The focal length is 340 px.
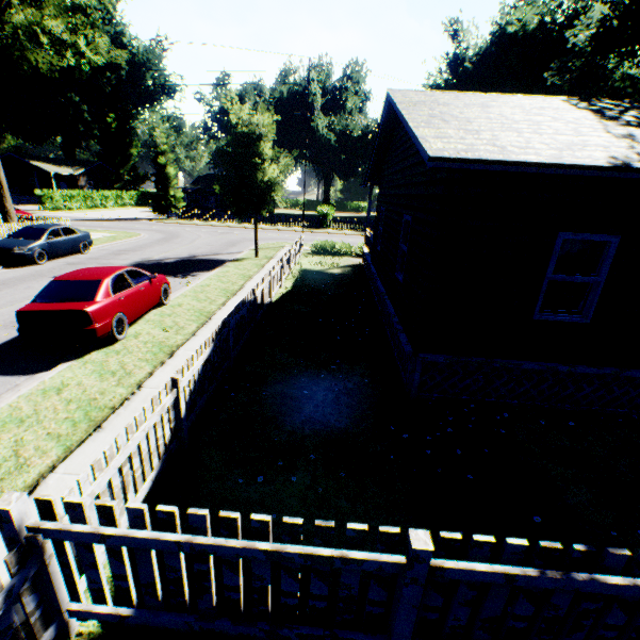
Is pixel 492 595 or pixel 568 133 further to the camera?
pixel 568 133

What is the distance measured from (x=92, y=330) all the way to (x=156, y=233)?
76.3 feet

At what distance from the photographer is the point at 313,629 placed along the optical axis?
9.72 ft

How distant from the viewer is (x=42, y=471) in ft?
15.4

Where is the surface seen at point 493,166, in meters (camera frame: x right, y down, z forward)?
(2.28, -2.01, 4.52)

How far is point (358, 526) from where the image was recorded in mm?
2549

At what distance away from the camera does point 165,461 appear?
4856 mm

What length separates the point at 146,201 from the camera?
60414mm

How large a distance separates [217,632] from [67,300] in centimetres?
768

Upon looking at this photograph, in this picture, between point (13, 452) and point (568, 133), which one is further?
point (568, 133)

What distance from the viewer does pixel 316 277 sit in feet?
55.9

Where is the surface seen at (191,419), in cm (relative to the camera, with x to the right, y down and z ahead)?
(-217, 167, 570)

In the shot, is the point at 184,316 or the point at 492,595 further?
the point at 184,316

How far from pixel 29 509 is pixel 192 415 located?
10.1ft

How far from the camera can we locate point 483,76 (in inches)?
2301

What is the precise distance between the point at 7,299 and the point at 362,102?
204 ft

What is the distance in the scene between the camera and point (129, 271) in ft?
31.7

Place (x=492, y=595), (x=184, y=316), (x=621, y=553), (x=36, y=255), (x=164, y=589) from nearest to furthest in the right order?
(x=621, y=553), (x=492, y=595), (x=164, y=589), (x=184, y=316), (x=36, y=255)

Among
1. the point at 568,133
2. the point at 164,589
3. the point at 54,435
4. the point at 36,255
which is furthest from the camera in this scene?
the point at 36,255

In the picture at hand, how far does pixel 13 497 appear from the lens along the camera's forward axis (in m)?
2.59

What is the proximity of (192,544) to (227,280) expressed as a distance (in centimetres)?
1325

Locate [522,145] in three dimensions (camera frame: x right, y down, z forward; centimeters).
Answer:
(296, -255, 505)

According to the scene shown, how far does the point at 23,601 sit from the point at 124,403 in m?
3.94
